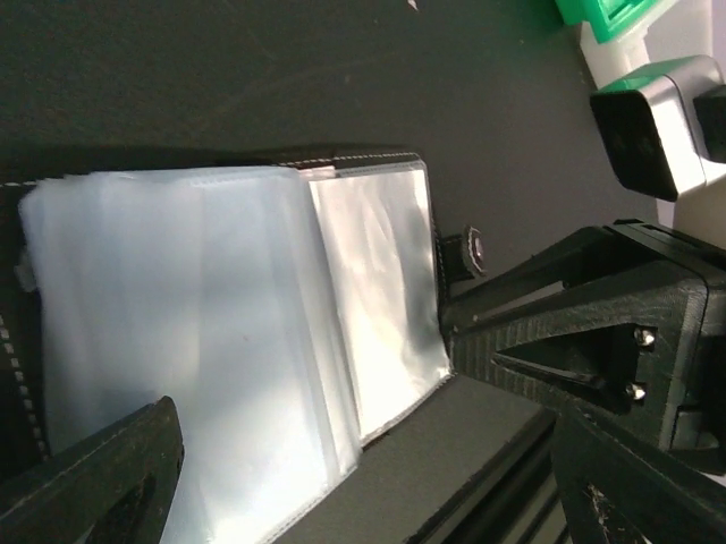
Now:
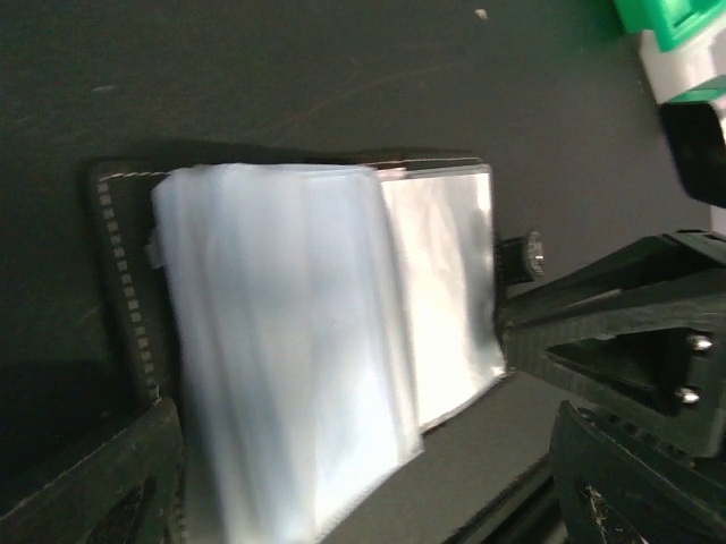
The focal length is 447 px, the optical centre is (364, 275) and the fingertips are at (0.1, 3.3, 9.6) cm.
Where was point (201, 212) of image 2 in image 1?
[74, 226]
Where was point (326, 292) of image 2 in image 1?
[234, 307]
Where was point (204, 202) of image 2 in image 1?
[78, 215]
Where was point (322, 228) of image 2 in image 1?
[229, 235]
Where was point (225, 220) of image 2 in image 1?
[103, 233]
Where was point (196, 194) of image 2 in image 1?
[68, 207]
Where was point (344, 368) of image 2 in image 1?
[257, 387]
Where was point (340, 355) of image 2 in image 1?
[253, 373]
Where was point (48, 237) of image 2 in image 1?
out of view
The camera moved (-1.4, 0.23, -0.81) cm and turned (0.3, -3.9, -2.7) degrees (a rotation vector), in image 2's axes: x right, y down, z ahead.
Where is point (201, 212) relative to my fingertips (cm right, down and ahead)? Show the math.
Same point in image 1: (74, 226)
Lens distortion: small
Corrected for the turn = (74, 226) rotated by (-0.3, 3.9, 2.7) degrees = (118, 218)
Shift in x = 118 - 201 = -83 px
Pixels from centre = 118 - 364 = -246 px
Depth = (focal length * move right - pixels from centre * move ahead) / shift = (447 * (-1.4) - (-246) * (-0.81)) / (-83) = (-625.8 - 199.26) / (-83) = -825.06 / (-83) = 9.9 cm
Right of the camera = (x - centre x) * depth / focal length = (201 - 364) * 9.9 / 447 = -3.6 cm
Down from the camera = (y - centre y) * depth / focal length = (212 - 275) * 9.9 / 447 = -1.4 cm
Offset = (right, down, depth) - fingertips = (-3.6, -1.4, 9.9) - (0.1, 3.3, 9.6) = (-3.7, -4.7, 0.3) cm
If I closed now, would that point be between the fingertips? no
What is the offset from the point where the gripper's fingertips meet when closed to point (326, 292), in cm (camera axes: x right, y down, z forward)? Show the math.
Same point in image 1: (234, 307)
Lens distortion: small
Corrected for the turn = (234, 307) rotated by (-0.3, 3.9, 2.7) degrees = (265, 303)
Shift in x = 265 - 326 = -61 px
Pixels from centre = 265 - 364 = -99 px
Depth = (focal length * move right - pixels from centre * move ahead) / shift = (447 * (-1.4) - (-99) * (-0.81)) / (-61) = (-625.8 - 80.19) / (-61) = -705.99 / (-61) = 11.6 cm
Right of the camera = (x - centre x) * depth / focal length = (326 - 364) * 11.6 / 447 = -1.0 cm
Down from the camera = (y - centre y) * depth / focal length = (292 - 275) * 11.6 / 447 = 0.4 cm
Offset = (right, down, depth) - fingertips = (-1.0, 0.4, 11.6) - (0.1, 3.3, 9.6) = (-1.1, -2.9, 2.0) cm
If I closed now, would that point be between the fingertips? no
